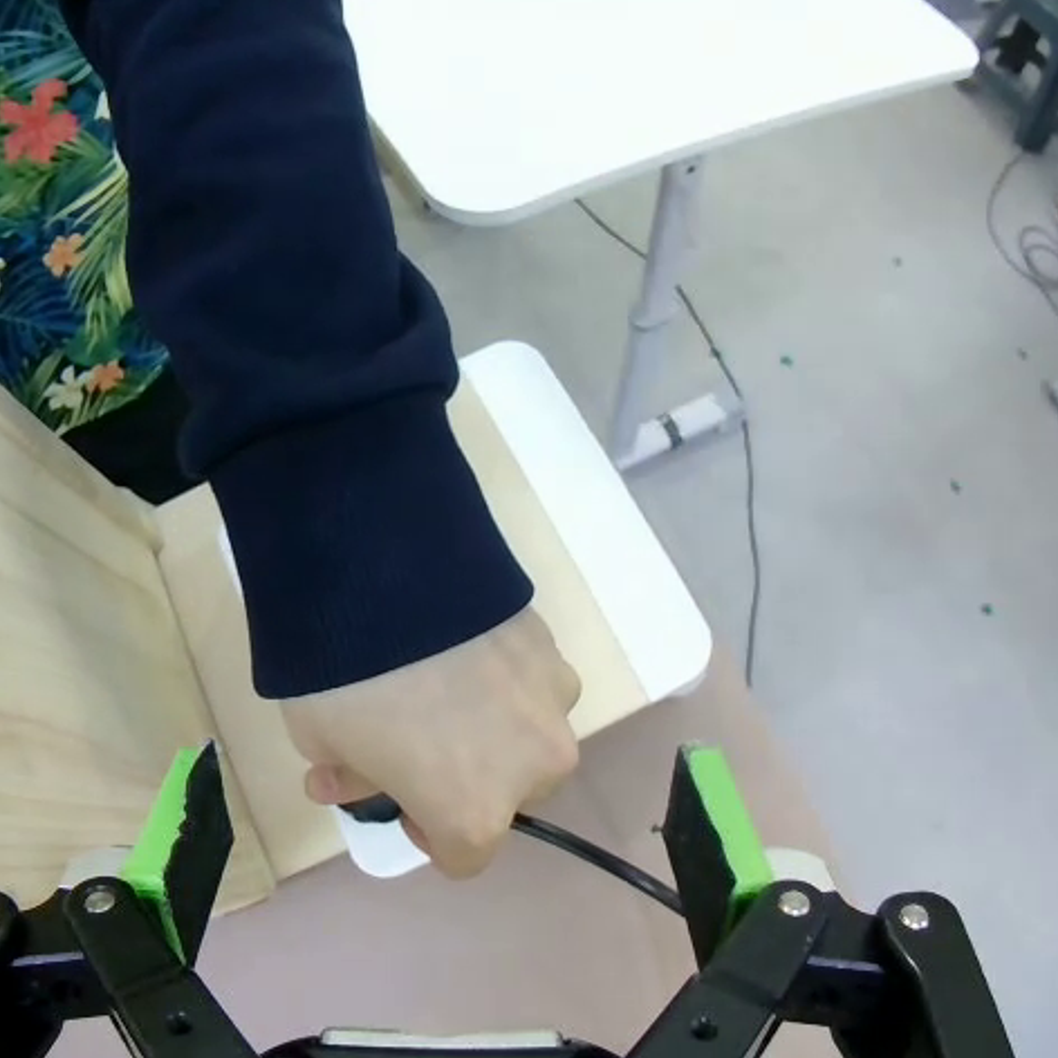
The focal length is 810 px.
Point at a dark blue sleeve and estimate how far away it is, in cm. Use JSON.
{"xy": [290, 310], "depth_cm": 20.3}
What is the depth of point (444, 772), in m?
0.222
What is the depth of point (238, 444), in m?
0.210
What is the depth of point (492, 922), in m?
0.371
